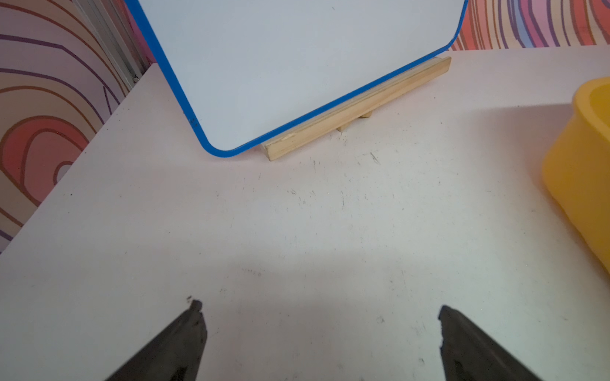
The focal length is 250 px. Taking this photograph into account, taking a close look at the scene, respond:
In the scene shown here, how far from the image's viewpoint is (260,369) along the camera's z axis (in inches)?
5.78

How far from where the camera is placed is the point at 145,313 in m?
0.172

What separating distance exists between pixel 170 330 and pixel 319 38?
188mm

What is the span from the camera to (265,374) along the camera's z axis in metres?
0.145

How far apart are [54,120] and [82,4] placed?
0.155 meters

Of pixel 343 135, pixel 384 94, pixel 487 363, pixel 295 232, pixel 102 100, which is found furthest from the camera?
pixel 102 100

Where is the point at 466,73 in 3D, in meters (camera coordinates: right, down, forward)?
(0.220, -0.150, 0.321)

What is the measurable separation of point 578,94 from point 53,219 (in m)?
0.422

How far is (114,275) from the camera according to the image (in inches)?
7.46

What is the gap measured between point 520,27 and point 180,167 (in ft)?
1.686

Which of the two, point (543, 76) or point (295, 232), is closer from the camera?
point (295, 232)

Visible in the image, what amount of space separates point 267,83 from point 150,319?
0.170 meters

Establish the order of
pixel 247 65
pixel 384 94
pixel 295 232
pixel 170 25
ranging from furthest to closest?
1. pixel 384 94
2. pixel 295 232
3. pixel 247 65
4. pixel 170 25

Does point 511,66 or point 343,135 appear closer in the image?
point 343,135

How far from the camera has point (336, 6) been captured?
17.6 centimetres

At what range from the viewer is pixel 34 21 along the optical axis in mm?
290

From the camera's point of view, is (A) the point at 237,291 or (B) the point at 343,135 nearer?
(A) the point at 237,291

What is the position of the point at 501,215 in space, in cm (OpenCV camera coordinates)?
(15.9, 1.9, 19.1)

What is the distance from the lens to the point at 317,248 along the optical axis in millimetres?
188

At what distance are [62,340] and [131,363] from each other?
0.494ft

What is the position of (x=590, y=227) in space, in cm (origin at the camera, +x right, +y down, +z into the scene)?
(19.5, 2.3, 15.9)

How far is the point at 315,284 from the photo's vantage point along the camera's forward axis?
0.172 m

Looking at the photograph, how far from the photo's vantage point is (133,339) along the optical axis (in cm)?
16.3
